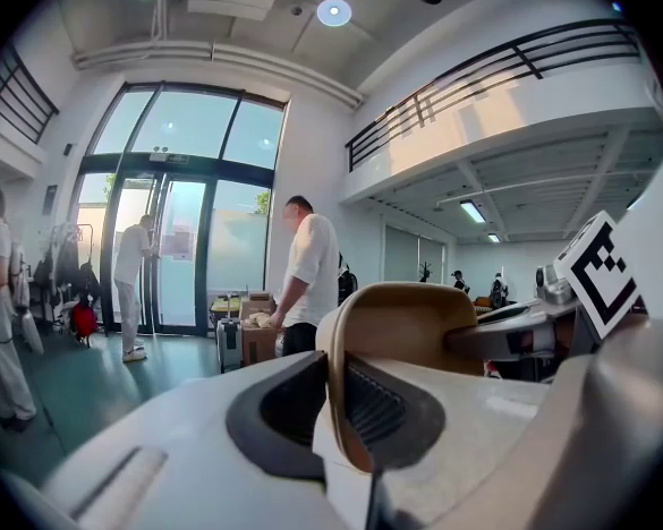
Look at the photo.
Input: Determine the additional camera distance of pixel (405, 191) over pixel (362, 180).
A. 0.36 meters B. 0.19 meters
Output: A. 0.36 meters
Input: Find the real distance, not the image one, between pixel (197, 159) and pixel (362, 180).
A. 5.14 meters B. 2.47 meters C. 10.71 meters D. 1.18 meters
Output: B. 2.47 meters
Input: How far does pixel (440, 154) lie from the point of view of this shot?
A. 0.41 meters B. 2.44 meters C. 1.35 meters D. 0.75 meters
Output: C. 1.35 meters
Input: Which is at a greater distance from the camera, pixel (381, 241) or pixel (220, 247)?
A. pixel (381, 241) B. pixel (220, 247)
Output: A. pixel (381, 241)
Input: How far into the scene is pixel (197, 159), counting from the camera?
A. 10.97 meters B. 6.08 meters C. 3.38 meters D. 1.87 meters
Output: D. 1.87 meters
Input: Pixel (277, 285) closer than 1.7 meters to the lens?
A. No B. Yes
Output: A. No
